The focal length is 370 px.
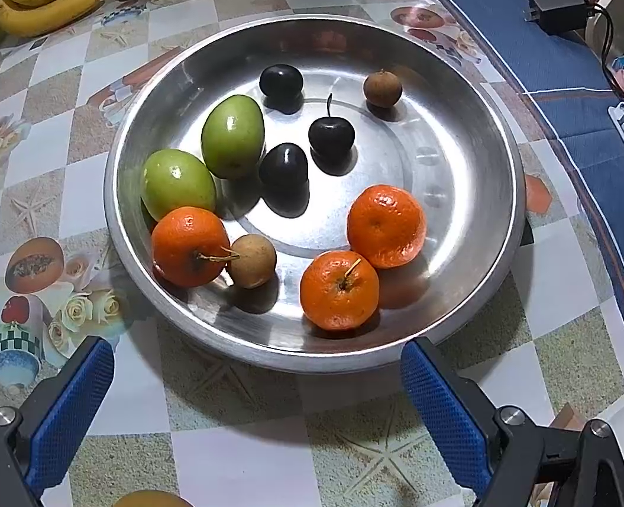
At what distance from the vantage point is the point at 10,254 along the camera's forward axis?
0.611 feet

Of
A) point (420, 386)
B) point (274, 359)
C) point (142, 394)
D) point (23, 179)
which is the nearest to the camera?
point (420, 386)

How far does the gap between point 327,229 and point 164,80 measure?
0.464 ft

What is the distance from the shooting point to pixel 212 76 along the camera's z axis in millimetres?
222

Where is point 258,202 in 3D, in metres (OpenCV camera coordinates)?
(-0.030, -0.029, 0.203)

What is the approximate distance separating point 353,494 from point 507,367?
103 millimetres

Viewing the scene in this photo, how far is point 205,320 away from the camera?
148 millimetres

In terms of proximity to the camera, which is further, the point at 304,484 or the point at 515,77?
the point at 515,77

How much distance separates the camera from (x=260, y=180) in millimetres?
207

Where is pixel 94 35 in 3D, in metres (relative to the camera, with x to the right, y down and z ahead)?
(-0.212, -0.223, 0.269)

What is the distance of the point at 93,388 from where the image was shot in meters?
0.086

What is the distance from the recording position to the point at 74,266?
7.29 inches

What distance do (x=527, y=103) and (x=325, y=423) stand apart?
275 mm

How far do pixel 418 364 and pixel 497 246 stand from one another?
9.3 cm

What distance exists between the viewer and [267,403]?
0.535 feet

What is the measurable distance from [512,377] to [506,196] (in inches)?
3.79

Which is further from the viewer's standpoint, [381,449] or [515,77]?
[515,77]

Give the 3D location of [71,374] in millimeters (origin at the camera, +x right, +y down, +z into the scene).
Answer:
(-63, 34, 78)

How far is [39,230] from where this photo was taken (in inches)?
7.63

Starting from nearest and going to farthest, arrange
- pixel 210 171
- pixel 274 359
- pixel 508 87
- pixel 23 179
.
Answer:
pixel 274 359, pixel 210 171, pixel 23 179, pixel 508 87

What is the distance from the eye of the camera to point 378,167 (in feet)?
0.701

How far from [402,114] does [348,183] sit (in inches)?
2.73

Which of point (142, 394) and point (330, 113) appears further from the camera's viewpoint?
point (330, 113)
